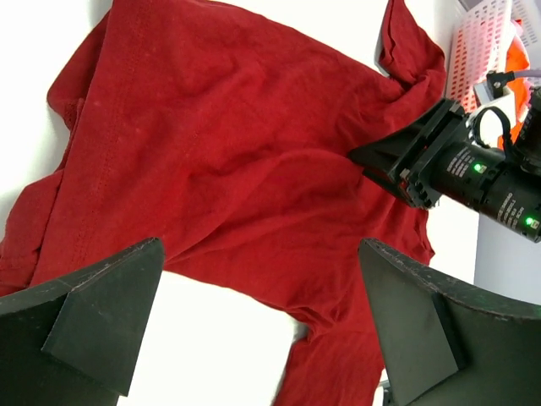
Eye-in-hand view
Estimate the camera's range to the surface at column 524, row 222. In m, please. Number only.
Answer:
0.272
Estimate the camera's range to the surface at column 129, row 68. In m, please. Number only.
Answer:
0.237
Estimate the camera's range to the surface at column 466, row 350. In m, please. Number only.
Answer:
0.069
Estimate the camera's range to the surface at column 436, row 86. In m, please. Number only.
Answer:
0.516
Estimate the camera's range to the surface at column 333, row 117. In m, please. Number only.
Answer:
0.390
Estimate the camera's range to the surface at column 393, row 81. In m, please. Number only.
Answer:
0.464
